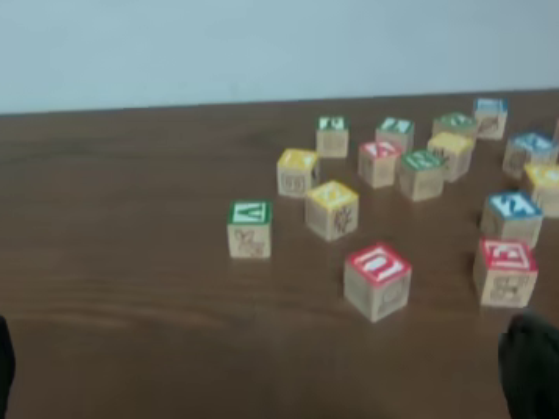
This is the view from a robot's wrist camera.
Suppose the red-lettered cube at (503, 260) and the bare-wood cube at (378, 272) swapped spots. In the image, which side of the red-lettered cube at (503, 260) would the bare-wood cube at (378, 272) then be on: right or left? Answer: right
From the camera's view, the space between the bare-wood cube at (378, 272) and the green block at (250, 211) lies on which side of the green block at (250, 211), right or left? Answer: right
Would it be a mistake to describe the red-lettered cube at (503, 260) as being to the right of the green block at (250, 211) in this photo? Answer: no
